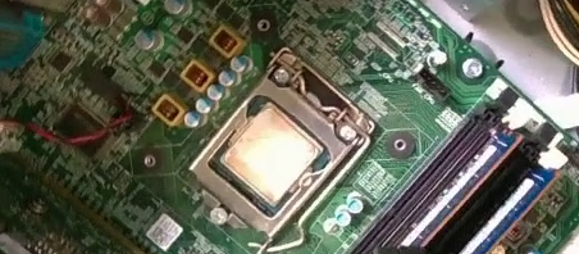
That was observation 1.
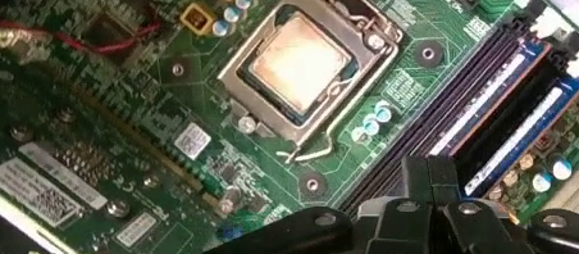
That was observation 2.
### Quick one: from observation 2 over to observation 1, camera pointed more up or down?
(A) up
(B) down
A

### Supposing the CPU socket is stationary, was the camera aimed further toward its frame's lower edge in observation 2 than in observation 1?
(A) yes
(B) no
A

